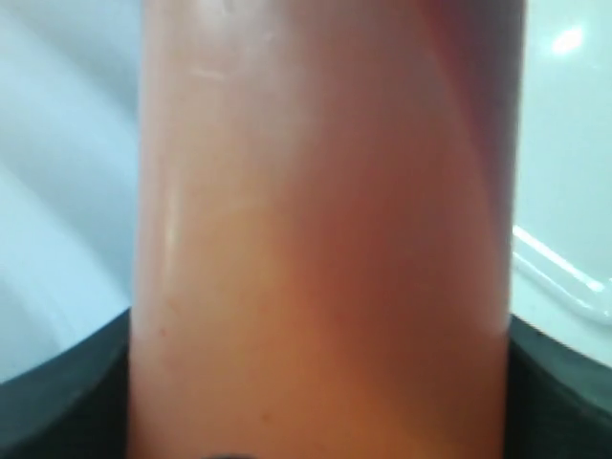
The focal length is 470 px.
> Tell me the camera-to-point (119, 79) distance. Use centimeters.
75.8
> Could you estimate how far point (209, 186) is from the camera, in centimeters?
7.1
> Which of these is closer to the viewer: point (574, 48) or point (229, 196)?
point (229, 196)
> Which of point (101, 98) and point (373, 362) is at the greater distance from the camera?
point (101, 98)
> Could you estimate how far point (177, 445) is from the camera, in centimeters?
7.9
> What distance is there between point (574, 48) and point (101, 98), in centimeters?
69.7
